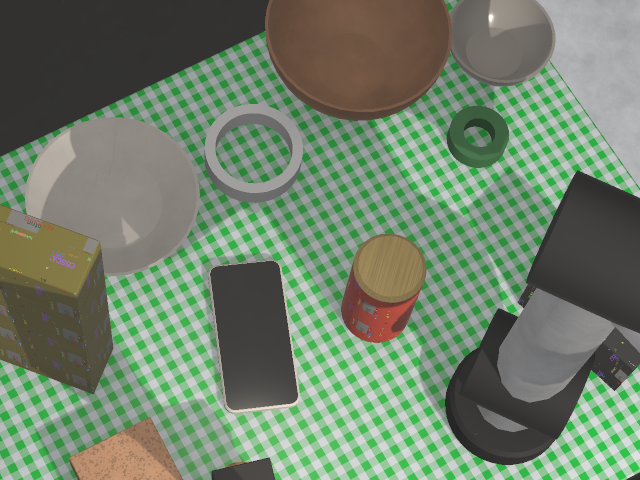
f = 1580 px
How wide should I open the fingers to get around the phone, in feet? Around 0.2 ft across.
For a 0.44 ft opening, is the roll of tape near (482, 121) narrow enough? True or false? True
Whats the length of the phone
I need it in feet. 0.5 ft end to end.
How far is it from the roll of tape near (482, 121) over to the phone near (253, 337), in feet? Looks like 1.1 ft.
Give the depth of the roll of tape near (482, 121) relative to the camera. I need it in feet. Somewhere near 5.2 ft.
